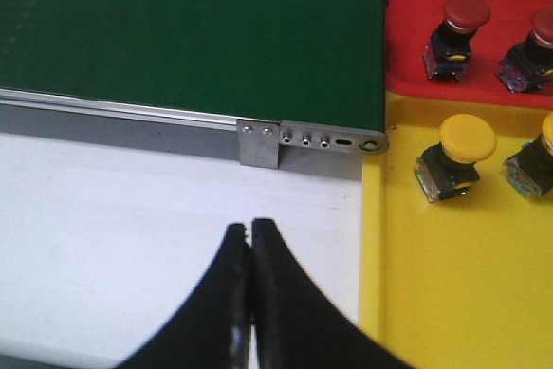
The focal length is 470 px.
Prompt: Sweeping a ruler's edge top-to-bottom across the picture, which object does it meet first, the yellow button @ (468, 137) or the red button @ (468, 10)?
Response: The red button.

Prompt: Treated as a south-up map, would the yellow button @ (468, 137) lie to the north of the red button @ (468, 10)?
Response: Yes.

